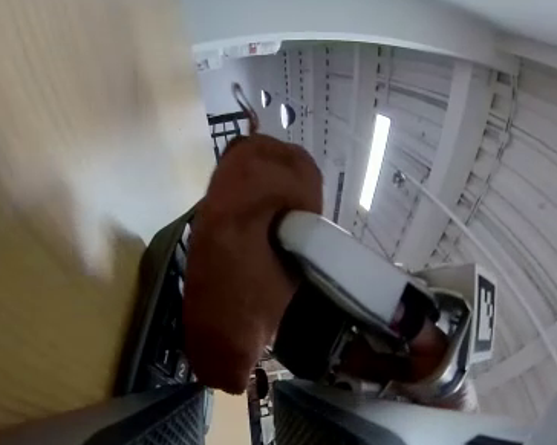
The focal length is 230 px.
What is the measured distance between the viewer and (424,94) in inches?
92.90

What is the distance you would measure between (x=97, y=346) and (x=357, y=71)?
3.92 meters

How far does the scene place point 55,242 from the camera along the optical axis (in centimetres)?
5.7

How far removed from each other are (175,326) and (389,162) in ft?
11.82

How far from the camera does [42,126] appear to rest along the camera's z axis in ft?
0.18

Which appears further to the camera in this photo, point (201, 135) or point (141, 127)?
point (201, 135)

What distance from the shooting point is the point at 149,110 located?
0.580ft

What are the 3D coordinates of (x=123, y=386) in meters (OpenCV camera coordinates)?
(-0.066, 0.070, 0.069)

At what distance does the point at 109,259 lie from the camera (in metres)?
0.09

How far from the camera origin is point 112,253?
0.09 metres

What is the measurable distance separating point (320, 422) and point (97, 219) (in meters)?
0.12

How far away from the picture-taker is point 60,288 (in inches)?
2.14

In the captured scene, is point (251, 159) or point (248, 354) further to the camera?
point (251, 159)

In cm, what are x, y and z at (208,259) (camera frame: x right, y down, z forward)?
(-3.1, 1.6, 10.0)

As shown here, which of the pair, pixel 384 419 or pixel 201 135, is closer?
pixel 384 419

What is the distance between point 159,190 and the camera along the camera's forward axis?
0.18 metres

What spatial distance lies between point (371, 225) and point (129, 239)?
3.95 m
